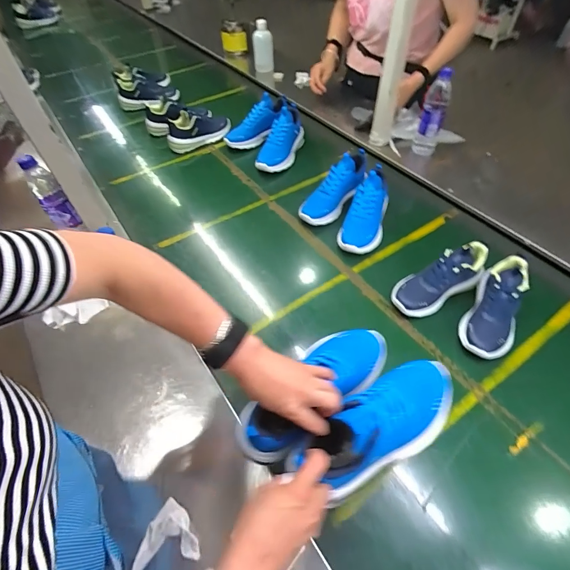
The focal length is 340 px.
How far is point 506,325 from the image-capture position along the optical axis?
0.635 metres

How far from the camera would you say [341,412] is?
0.393 meters

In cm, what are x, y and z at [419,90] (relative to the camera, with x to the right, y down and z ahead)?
(42.0, -61.0, 106.1)

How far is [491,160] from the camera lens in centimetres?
114.0

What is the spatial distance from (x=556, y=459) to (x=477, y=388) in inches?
5.69

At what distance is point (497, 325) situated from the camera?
62.6cm

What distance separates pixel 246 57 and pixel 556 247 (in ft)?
4.290

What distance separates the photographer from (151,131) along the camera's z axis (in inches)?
44.77

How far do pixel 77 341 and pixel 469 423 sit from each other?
74.4 centimetres

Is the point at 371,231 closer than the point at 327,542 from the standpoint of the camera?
No

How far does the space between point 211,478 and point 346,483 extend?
1.751 ft

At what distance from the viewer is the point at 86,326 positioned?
0.685m

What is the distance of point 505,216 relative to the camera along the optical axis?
3.742 ft

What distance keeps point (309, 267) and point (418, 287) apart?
1.169 ft

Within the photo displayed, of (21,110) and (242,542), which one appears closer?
(242,542)

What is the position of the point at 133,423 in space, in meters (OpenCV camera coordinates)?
(-0.255, 0.233, 0.571)

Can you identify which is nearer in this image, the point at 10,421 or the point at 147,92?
the point at 10,421

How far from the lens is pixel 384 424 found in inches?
15.47

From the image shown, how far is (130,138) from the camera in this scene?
47.46 inches

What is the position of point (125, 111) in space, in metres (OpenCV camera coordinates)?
(-0.575, -0.627, 1.227)

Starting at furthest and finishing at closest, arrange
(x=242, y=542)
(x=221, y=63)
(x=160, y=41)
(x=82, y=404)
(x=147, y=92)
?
1. (x=160, y=41)
2. (x=221, y=63)
3. (x=147, y=92)
4. (x=82, y=404)
5. (x=242, y=542)

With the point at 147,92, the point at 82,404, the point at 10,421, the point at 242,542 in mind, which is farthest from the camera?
the point at 147,92

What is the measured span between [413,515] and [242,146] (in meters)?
1.012
